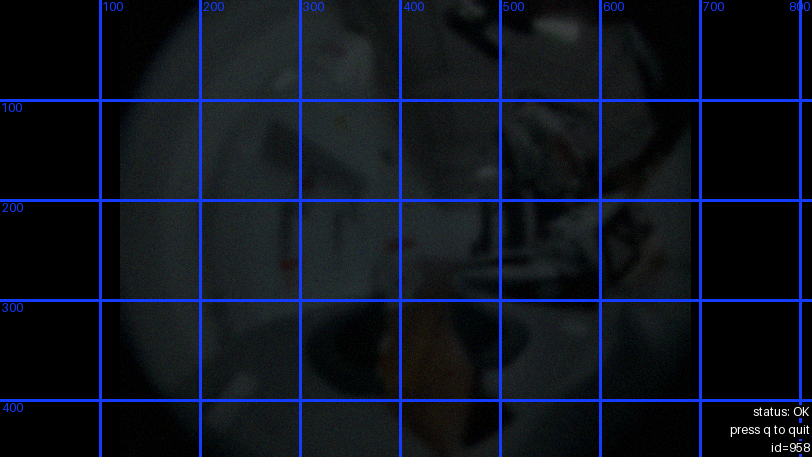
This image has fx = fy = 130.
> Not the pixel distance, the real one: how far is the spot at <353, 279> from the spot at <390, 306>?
Around 80.7 cm
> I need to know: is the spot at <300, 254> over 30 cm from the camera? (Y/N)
N
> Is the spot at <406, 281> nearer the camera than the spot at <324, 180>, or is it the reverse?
The spot at <324, 180>
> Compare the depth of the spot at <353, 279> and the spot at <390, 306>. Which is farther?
The spot at <390, 306>
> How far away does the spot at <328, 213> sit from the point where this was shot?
Around 22.5 cm
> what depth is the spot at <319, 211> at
Around 20.6 cm
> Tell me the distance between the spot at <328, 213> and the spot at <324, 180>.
Around 6.0 cm
